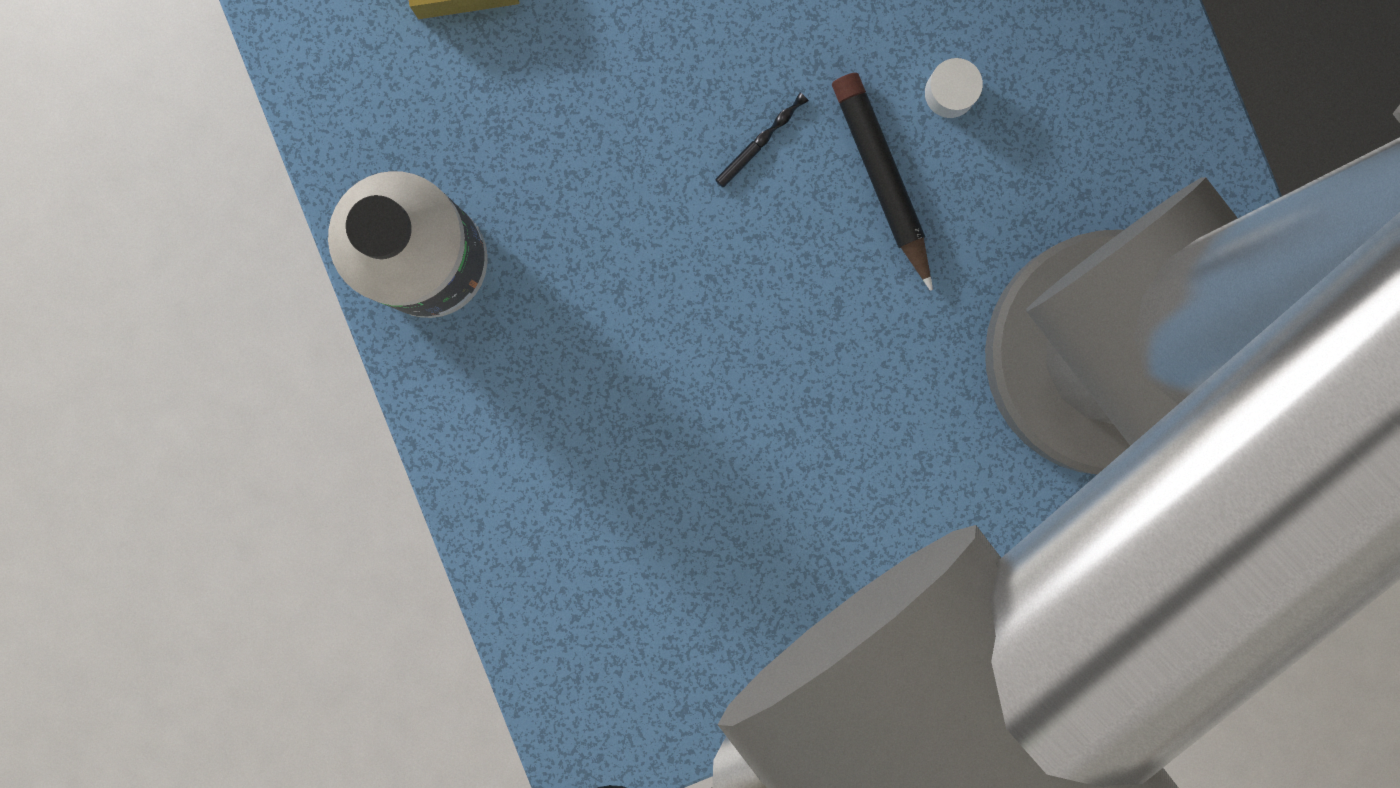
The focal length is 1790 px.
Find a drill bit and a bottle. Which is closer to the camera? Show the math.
Drill bit: at (758, 143), depth ≈ 102.8 cm
Bottle: at (407, 245), depth ≈ 88.5 cm
Depths: 88.5 < 102.8
Answer: bottle
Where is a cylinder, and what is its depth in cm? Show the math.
Location: (953, 88)
Endpoints: (936, 113), (970, 62)
Span in pixels = √((970 − 936)² + (113 − 62)²) = 61 px
Real span ≈ 3.5 cm
Depth = focal length × real span / span in pixels = 1790 × 3.5 / 61 = 102.7 cm
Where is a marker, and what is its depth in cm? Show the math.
Location: (883, 171)
Endpoints: (844, 76), (931, 289)
Span in pixels = √((931 − 844)² + (289 − 76)²) = 230 px
Real span ≈ 13.1 cm
Depth = focal length × real span / span in pixels = 1790 × 13.1 / 230 = 102.0 cm
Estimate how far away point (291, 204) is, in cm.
191.2
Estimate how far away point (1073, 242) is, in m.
1.00
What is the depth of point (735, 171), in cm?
102.6
